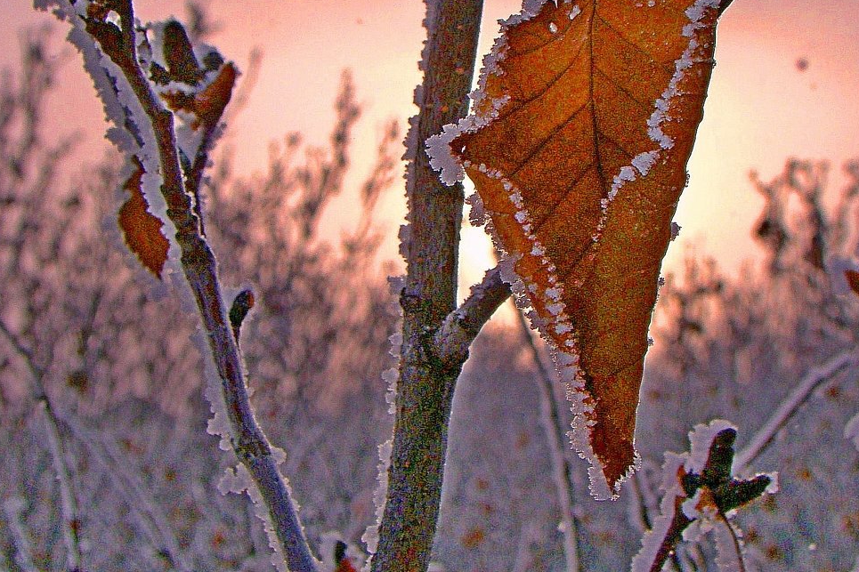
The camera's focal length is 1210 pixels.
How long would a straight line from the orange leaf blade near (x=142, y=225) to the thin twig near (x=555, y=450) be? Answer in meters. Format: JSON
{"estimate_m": 0.079}
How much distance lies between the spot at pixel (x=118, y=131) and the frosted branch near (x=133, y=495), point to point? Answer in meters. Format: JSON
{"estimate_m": 0.111}
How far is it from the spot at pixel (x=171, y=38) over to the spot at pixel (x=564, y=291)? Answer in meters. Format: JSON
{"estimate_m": 0.065}
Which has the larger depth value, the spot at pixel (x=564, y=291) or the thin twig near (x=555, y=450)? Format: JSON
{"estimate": "thin twig near (x=555, y=450)"}
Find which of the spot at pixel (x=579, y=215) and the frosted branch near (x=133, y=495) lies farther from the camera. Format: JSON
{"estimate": "frosted branch near (x=133, y=495)"}
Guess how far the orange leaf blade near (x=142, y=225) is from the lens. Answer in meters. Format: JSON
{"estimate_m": 0.147}
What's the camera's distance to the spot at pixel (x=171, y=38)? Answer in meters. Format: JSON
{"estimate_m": 0.151}
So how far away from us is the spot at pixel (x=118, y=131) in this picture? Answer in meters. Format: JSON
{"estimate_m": 0.145}
